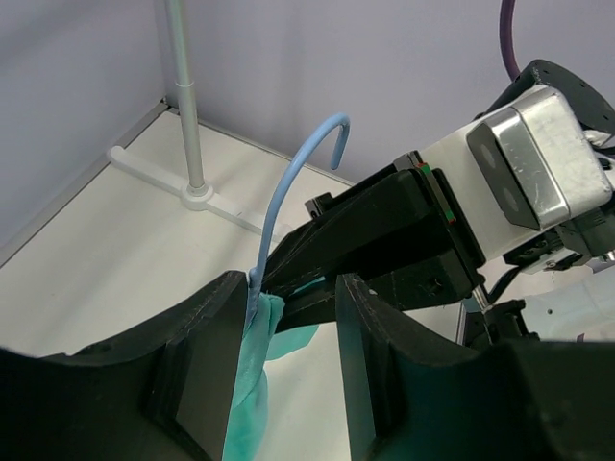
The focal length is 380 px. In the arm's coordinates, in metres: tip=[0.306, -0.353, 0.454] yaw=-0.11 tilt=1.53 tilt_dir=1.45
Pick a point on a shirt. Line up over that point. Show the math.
Shirt: pixel (252, 385)
Going straight down, the gripper lands at: (277, 318)
Gap right in the image ≈ -0.008 m
Gap up in the image ≈ -0.025 m
Image right, in the arm's axes = (cos(yaw), sin(yaw)) = (cos(-0.11), sin(-0.11)) = (0.994, -0.110)
Image up, in the arm's axes = (-sin(yaw), cos(yaw)) = (0.110, 0.994)
Move = gap right × image right + gap up × image up = -0.008 × (0.994, -0.110) + (-0.025) × (0.110, 0.994) = (-0.011, -0.024) m
New position = tip + move = (0.306, -0.353) + (-0.011, -0.024) = (0.295, -0.377) m
Length of the move = √((-0.011)² + (-0.024)²) = 0.026 m
Lined up before moving (within 0.02 m)? 0.026 ≥ 0.02, so no
